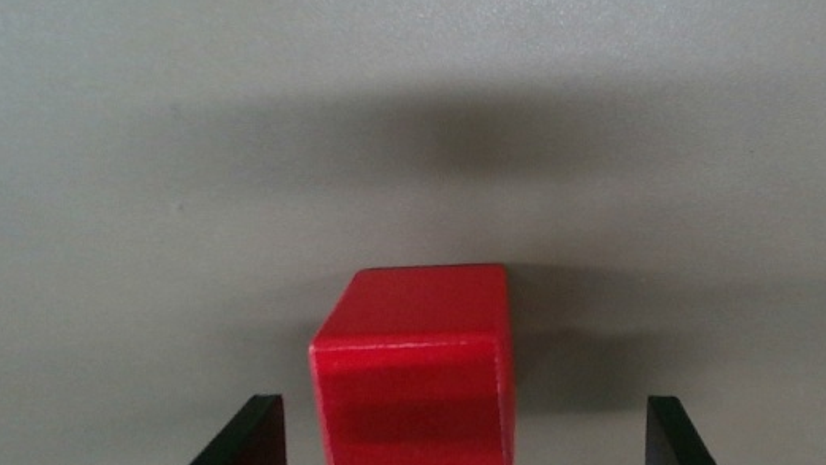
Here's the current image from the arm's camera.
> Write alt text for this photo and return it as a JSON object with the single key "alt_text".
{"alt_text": "A shiny red block on a plain grey surface, with two dark gripper tips on either side at the bottom edge."}
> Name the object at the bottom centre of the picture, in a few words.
A red block
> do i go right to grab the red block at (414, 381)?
no
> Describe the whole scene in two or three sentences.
A glossy red block sits on a plain grey surface, between the dark tips of a gripper that show at the bottom edge of the view. Soft, blurry shadows fall across the surface around and above the block. Nothing else is on the visible part of the surface.
